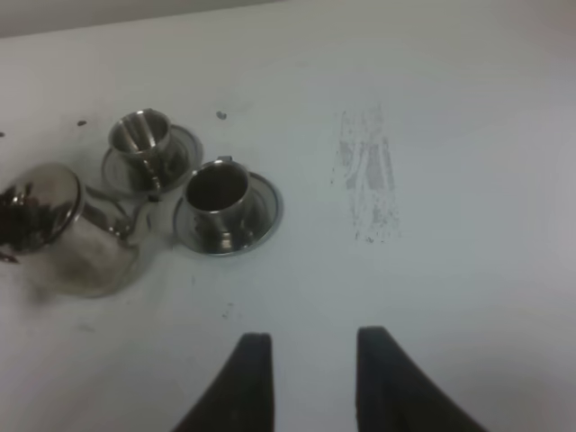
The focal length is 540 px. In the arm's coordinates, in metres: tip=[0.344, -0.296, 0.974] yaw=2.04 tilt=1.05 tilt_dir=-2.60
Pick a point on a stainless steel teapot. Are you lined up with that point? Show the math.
Stainless steel teapot: at (73, 238)
Spot straight below the gripper: below the image
Gap right in the image: about -0.182 m
Gap up in the image: about 0.180 m
Image right, in the arm's axes = (cos(yaw), sin(yaw)) = (cos(2.04), sin(2.04)) = (-0.452, 0.892)
Image up, in the arm's axes = (-sin(yaw), cos(yaw)) = (-0.892, -0.452)
Move = gap right * image right + gap up * image up = -0.182 * (-0.452, 0.892) + 0.180 * (-0.892, -0.452) = (-0.078, -0.244) m
Goal = tip + move = (0.344, -0.296) + (-0.078, -0.244) = (0.266, -0.540) m
Distance to move = sqrt((-0.078)^2 + (-0.244)^2) = 0.256 m
Lined up (within 0.02 m)? 0.256 >= 0.02, so no
